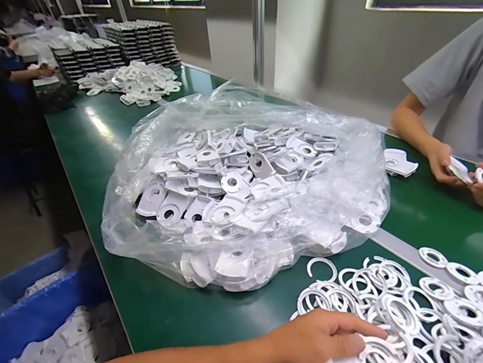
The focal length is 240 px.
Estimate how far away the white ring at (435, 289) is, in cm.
38.9
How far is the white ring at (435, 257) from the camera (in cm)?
43.7
